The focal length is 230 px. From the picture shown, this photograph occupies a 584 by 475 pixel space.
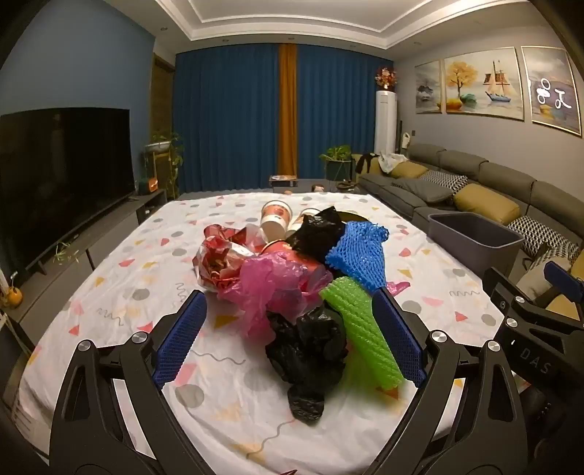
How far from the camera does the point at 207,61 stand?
8.047ft

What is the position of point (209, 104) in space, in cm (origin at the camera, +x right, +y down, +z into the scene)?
(-118.4, -189.7, 275.9)

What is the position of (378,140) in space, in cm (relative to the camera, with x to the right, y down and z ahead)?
(137.9, -142.8, 306.3)

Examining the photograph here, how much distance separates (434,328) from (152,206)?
2.249 m

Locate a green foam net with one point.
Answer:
(361,329)

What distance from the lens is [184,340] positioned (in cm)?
7.9

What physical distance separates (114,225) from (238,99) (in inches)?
99.85

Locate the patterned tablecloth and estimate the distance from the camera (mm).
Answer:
(109, 292), 272 mm

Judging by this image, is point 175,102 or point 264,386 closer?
point 264,386

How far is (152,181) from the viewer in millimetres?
1838

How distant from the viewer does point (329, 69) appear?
8.891 feet

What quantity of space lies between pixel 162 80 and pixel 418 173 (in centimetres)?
355.5

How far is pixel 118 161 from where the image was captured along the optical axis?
1385 millimetres

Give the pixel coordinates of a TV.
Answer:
(61, 175)

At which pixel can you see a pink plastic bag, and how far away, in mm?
[270, 285], 214 mm

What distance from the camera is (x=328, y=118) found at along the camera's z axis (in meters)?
3.045

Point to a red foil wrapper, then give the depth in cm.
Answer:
(218,259), 28.5 cm

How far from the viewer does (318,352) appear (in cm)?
17.9

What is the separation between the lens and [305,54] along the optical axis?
258.3 centimetres

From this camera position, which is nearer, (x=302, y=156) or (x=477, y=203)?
(x=477, y=203)

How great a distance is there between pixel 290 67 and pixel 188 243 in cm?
333.7

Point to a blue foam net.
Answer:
[360, 251]
